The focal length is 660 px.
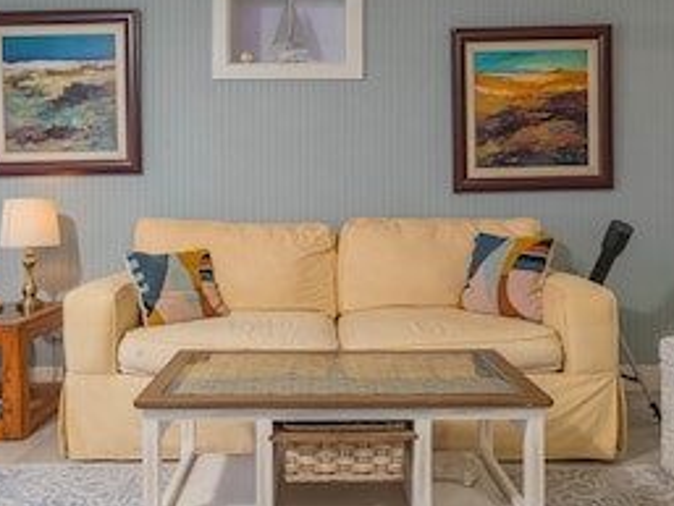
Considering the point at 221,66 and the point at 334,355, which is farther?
the point at 221,66

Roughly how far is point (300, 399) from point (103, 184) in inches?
85.6

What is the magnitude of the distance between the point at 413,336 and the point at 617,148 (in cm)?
176

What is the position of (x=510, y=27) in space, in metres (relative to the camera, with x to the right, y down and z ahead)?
(0.89, -1.19, 3.40)

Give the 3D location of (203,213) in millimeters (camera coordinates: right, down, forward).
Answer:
(-721, -222, 3434)

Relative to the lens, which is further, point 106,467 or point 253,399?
point 106,467

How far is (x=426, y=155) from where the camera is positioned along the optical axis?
3485mm

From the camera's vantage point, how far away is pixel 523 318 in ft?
9.23

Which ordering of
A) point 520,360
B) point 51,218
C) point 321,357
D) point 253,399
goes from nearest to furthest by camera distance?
point 253,399
point 321,357
point 520,360
point 51,218

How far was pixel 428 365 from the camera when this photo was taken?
2084mm

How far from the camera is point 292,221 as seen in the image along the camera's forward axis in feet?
11.4

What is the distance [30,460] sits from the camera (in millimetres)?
2556

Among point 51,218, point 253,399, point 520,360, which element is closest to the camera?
point 253,399

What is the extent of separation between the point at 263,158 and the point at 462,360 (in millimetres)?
1715

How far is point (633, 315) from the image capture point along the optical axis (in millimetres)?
3623

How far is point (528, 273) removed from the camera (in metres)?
2.85

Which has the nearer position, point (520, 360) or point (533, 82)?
point (520, 360)

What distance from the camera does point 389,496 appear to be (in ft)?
6.34

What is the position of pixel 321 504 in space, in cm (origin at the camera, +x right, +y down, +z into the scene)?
(-5, 67, 186)

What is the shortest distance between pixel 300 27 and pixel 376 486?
96.2 inches

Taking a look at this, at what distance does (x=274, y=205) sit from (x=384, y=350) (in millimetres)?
1207

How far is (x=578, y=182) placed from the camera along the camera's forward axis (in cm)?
352

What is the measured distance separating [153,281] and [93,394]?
0.50m
